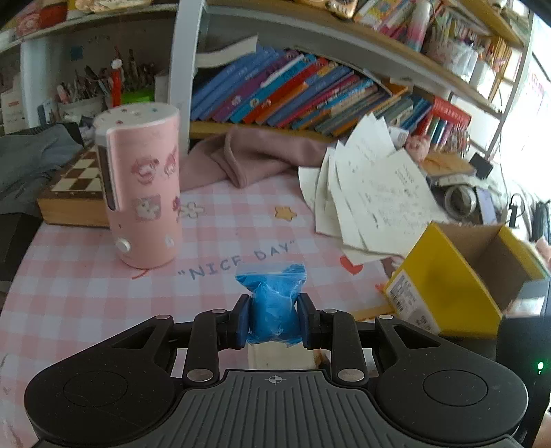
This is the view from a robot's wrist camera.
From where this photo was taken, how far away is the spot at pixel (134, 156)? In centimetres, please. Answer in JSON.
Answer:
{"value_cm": 17.7}
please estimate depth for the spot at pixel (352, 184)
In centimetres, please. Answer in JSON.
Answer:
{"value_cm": 46.3}
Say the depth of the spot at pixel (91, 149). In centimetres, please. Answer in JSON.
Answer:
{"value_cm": 34.9}
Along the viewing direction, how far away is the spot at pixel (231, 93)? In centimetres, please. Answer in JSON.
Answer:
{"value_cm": 48.8}
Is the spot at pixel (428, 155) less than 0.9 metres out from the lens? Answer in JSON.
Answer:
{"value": true}
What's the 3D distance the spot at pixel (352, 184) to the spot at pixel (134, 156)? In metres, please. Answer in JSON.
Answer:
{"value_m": 0.386}
